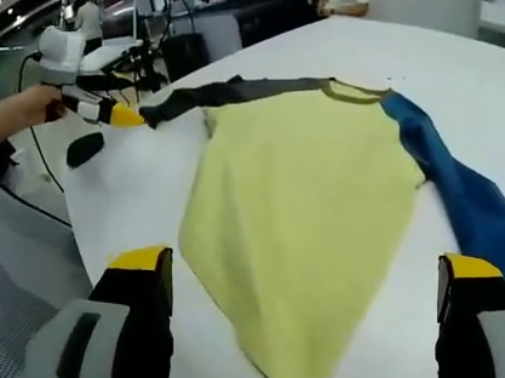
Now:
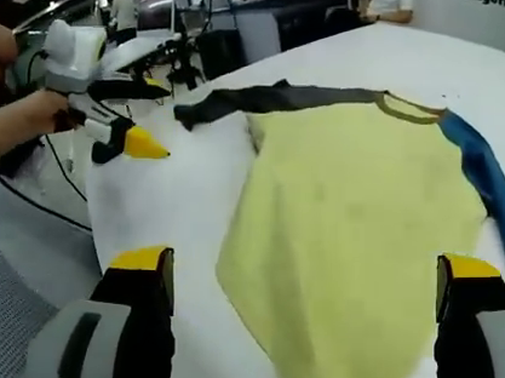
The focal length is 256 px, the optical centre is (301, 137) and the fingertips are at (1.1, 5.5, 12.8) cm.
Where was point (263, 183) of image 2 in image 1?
[219, 169]
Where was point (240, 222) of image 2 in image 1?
[198, 202]
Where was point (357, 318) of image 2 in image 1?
[306, 279]
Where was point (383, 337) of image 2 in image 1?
[331, 296]
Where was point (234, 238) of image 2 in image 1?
[193, 215]
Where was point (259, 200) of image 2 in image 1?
[216, 184]
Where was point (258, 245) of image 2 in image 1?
[214, 219]
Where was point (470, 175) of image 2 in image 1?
[408, 145]
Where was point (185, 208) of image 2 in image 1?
[151, 196]
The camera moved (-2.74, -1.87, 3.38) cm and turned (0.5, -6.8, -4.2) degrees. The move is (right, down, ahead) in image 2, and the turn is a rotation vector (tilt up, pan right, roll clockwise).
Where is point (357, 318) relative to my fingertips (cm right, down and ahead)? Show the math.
Same point in image 1: (306, 279)
Lens distortion: too large to triangulate
Estimated depth: about 16.0 cm
Right of the camera: about 4.4 cm
Down from the camera: about 14.1 cm
From the fingertips = (right, down, depth) - fingertips = (4.4, 14.1, 16.0) - (1.1, 5.5, 12.8) = (3.3, 8.6, 3.2) cm
Would closing now pinch that exact spot? no
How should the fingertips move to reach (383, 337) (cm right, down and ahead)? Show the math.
Same point in image 1: (331, 296)
Lens distortion: too large to triangulate
Estimated depth: about 14.3 cm
Right of the camera: about 6.2 cm
Down from the camera: about 15.2 cm
From the fingertips = (right, down, depth) - fingertips = (6.2, 15.2, 14.3) - (1.1, 5.5, 12.8) = (5.1, 9.7, 1.5) cm
Would closing now pinch that exact spot? no
